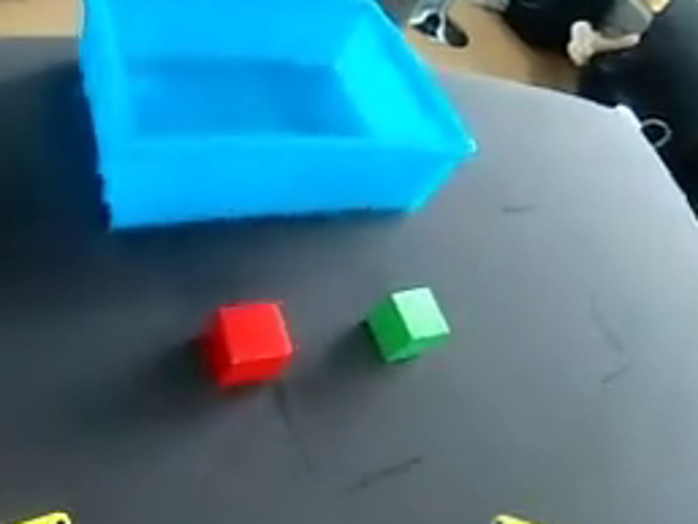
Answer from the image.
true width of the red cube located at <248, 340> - 4.3 centimeters
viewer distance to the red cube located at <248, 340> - 26.6 centimeters
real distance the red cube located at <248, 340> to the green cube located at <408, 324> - 9.2 centimeters
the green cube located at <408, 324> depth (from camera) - 30.3 centimeters
